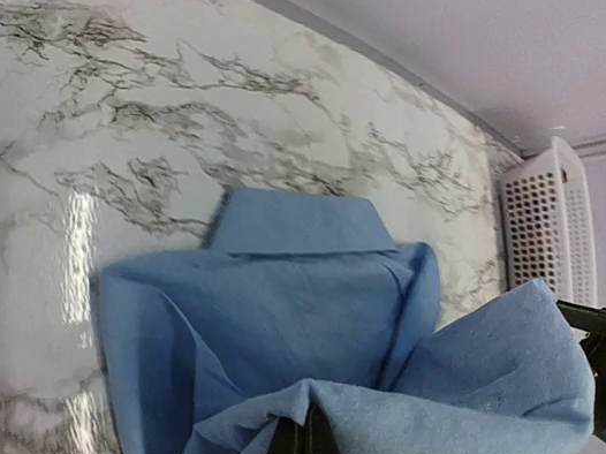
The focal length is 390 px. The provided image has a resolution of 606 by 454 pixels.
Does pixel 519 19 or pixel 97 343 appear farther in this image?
pixel 519 19

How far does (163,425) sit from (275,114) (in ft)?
0.69

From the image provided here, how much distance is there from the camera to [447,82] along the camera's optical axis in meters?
0.43

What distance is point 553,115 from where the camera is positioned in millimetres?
503

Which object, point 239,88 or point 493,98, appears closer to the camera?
point 239,88

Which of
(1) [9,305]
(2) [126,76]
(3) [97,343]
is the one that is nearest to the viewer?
(1) [9,305]

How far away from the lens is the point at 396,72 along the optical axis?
0.38m

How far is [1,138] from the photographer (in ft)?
0.49

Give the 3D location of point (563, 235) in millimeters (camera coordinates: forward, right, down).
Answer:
(404, 320, 10)

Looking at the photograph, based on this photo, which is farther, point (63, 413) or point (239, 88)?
point (239, 88)

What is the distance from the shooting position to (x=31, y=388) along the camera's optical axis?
0.483 feet

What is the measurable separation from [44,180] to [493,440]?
0.22 meters

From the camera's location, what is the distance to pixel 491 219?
48.6cm

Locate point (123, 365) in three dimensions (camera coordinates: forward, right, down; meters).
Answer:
(0.169, -0.088, 0.068)

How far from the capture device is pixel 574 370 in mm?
129

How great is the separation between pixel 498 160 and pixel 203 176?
47.1 cm

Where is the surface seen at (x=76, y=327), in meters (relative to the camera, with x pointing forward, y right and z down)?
(0.168, -0.114, 0.051)

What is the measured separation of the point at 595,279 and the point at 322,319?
0.59 m

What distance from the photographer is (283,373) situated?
0.23 meters

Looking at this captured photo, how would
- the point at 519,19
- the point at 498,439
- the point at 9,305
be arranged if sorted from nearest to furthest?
the point at 498,439 → the point at 9,305 → the point at 519,19

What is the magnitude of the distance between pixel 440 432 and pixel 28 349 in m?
0.18

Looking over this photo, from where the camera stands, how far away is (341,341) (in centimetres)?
26.5

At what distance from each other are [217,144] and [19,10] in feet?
0.49
